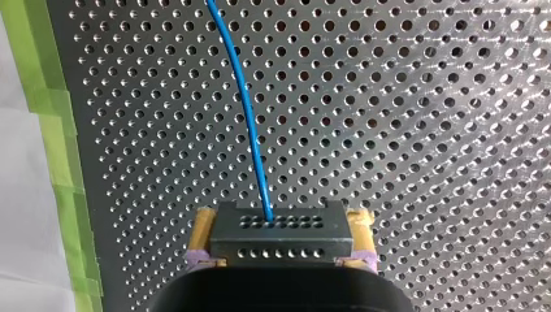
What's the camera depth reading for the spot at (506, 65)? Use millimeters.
306 mm or so.
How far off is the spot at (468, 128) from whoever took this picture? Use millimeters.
The depth is 330 mm.
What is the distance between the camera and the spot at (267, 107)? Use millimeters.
Maybe 354 mm.
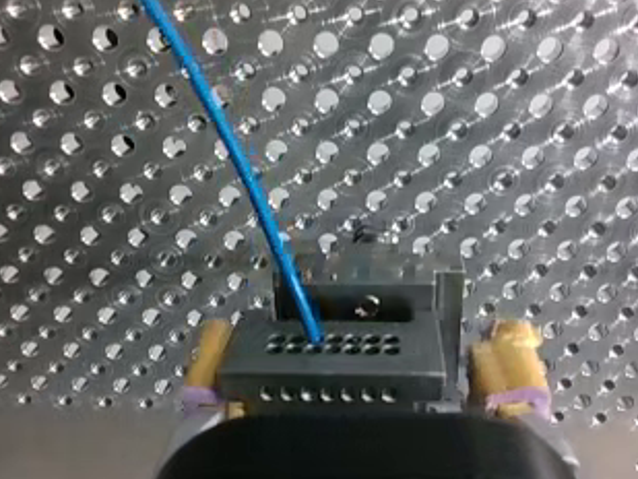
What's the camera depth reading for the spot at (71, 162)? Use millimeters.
256 mm or so.
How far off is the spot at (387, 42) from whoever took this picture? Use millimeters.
The depth is 224 mm.
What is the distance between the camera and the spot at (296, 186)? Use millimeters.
Maybe 252 mm.
